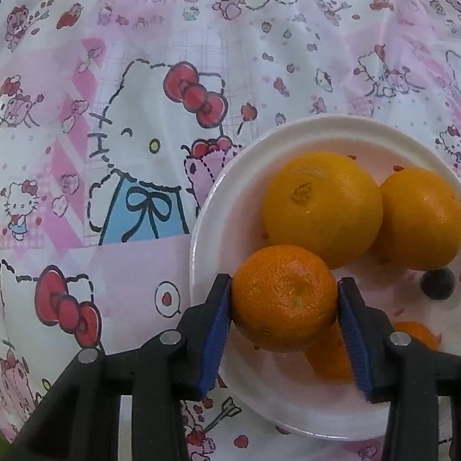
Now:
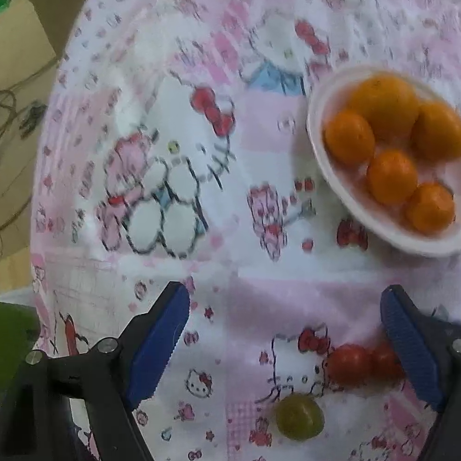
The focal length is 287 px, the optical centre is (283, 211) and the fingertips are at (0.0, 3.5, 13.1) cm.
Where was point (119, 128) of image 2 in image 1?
out of view
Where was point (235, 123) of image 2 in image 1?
[101, 320]
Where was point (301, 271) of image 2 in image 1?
out of view
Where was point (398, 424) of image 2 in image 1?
out of view
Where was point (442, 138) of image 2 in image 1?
[426, 249]
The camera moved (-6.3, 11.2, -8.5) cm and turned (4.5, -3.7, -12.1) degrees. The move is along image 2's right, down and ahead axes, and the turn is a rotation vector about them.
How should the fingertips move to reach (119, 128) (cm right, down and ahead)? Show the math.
Match in image 1: out of view, so can't triangulate
Estimated depth ~ 18.4 cm
Right of the camera ~ -12.4 cm
Down from the camera ~ -6.3 cm
Offset = (right, down, depth) - fingertips = (-12.4, -6.3, 18.4) - (0.0, 3.5, 13.1) = (-12.4, -9.8, 5.3) cm
Would the fingertips close on that exact spot? no
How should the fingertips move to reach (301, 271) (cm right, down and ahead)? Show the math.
Match in image 1: out of view, so can't triangulate
Estimated depth ~ 19.3 cm
Right of the camera = (x - centre x) * depth / focal length = (301 - 283) * 19.3 / 287 = 1.2 cm
Down from the camera = (y - centre y) * depth / focal length = (271 - 211) * 19.3 / 287 = 4.0 cm
Offset = (right, down, depth) - fingertips = (1.2, 4.0, 19.3) - (0.0, 3.5, 13.1) = (1.2, 0.5, 6.2) cm
Would the fingertips close on that exact spot? no
